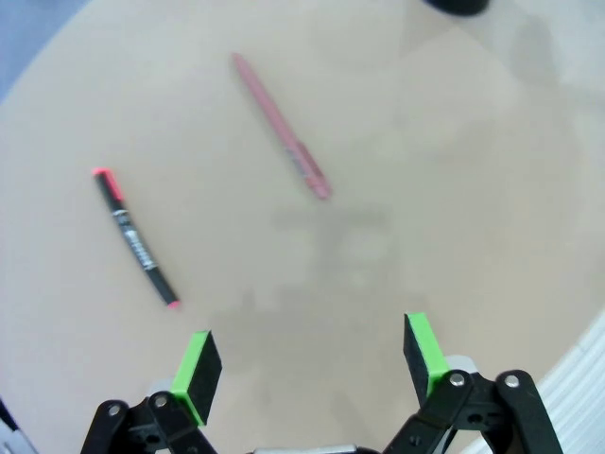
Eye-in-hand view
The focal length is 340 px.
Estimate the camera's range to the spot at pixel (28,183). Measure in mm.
271 mm.
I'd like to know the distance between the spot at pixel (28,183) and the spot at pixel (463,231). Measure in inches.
16.0 in.
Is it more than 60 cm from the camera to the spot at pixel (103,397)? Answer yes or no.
No.
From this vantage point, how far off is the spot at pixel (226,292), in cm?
24.9 cm.
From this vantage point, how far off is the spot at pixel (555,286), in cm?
22.7 cm.
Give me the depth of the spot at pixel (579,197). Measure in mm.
226 mm.
